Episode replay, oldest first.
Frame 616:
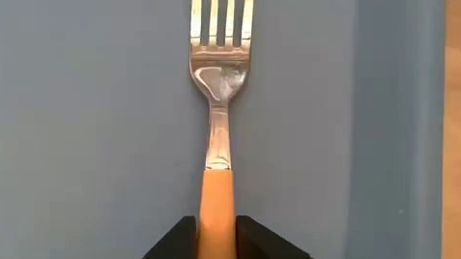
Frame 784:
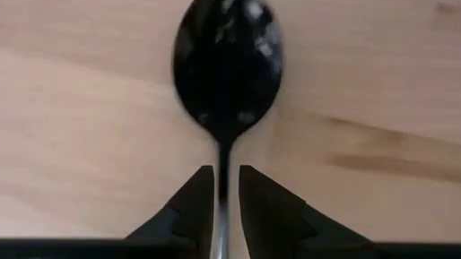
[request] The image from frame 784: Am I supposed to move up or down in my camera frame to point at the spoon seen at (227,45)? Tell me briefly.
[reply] Move the hand up.
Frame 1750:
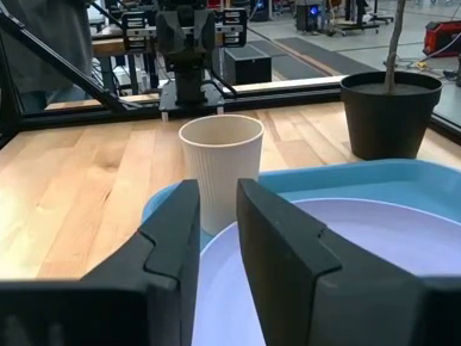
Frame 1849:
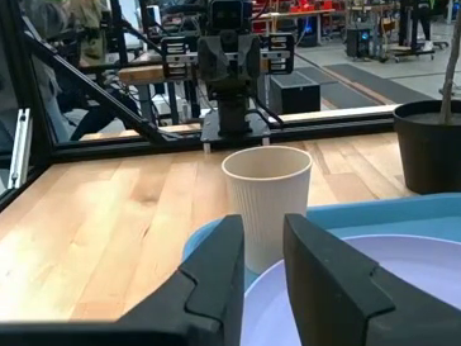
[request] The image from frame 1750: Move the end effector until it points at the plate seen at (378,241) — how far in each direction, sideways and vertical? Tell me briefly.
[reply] Correction is 17.1 centimeters to the right and 16.7 centimeters down.
